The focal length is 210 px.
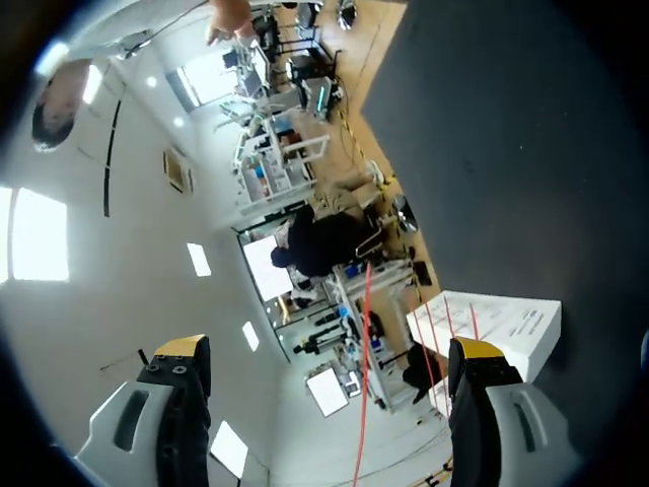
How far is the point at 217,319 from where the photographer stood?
10.390ft

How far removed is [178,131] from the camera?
3.298 metres

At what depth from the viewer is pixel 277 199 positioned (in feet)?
15.018

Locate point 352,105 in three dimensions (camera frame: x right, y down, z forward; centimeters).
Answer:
(22.5, -143.0, 178.3)

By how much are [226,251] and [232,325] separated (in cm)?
205.7

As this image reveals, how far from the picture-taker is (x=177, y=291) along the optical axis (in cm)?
227.7

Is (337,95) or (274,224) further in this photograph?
(274,224)

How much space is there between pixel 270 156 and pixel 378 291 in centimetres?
361.4

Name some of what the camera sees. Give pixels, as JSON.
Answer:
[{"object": "red tape", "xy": [365, 345]}, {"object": "white block", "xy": [507, 322]}]

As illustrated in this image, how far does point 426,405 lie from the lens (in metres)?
2.239

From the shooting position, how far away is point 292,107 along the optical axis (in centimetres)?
206.4

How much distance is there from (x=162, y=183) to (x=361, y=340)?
139.02 inches

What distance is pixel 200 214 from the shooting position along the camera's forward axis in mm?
3830

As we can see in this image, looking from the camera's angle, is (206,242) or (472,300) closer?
(472,300)

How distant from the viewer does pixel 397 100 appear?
0.318 meters

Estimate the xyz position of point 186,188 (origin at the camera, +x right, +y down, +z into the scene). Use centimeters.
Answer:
(-279.3, -116.8, 336.0)

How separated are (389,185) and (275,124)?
3953 millimetres

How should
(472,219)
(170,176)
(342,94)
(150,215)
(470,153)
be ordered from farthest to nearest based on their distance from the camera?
(170,176), (150,215), (342,94), (472,219), (470,153)
